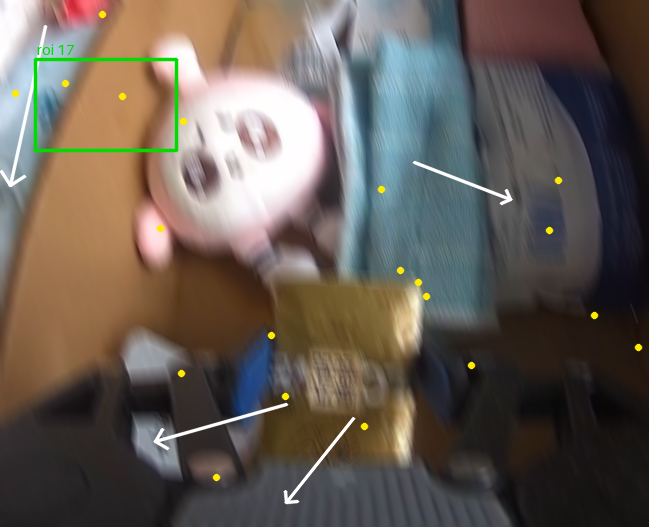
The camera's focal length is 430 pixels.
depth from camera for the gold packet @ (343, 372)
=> 4.6 inches
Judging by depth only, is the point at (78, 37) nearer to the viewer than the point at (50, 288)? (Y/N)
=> N
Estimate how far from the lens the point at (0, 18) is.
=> 16.7 inches
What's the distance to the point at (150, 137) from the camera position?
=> 9.0 inches
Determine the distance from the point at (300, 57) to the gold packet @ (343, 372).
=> 7.6 inches
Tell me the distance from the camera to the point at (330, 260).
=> 9.2 inches
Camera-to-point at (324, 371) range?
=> 4.7 inches
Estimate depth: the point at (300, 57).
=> 9.4 inches
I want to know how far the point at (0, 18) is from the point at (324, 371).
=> 26.2 inches
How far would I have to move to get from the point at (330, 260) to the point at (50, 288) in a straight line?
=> 5.6 inches
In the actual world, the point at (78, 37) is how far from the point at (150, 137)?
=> 4.4 inches
